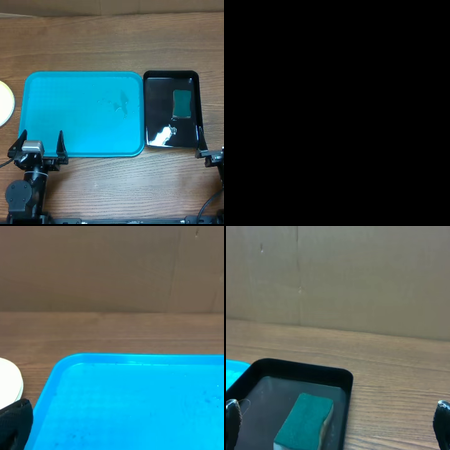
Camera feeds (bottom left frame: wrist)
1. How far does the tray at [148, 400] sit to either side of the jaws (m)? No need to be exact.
0.03m right
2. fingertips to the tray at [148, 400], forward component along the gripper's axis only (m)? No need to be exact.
0.17m
